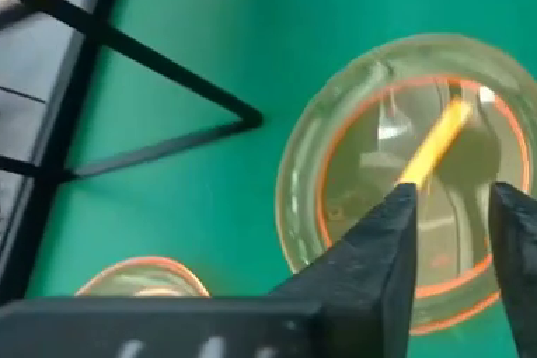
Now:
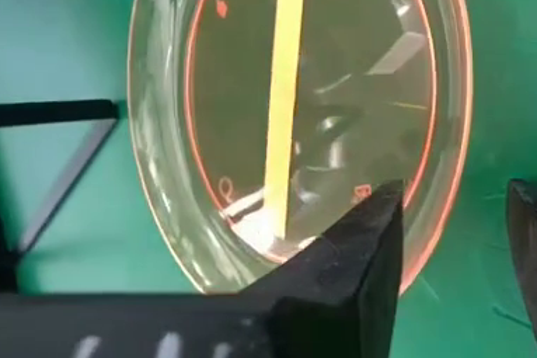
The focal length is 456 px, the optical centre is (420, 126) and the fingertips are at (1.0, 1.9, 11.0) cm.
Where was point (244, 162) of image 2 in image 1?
[359, 203]
